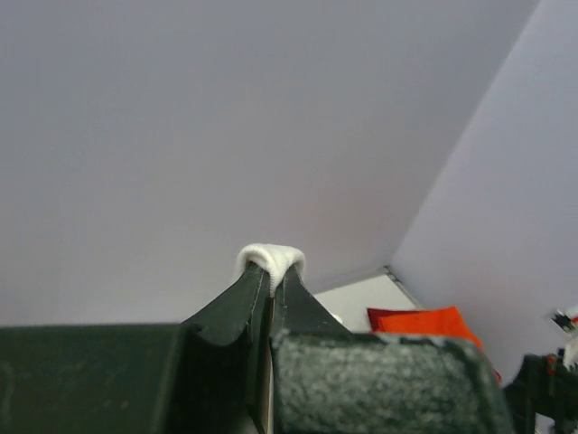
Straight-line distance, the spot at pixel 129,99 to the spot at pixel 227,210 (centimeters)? Approximately 25.3 cm
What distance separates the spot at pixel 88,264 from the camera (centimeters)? Approximately 55.1 cm
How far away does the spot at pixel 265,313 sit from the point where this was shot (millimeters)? Approximately 87 mm
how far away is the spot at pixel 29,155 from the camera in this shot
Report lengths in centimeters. Approximately 40.9 cm
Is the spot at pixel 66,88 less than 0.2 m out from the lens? No
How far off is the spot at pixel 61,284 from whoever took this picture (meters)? Approximately 0.551 m
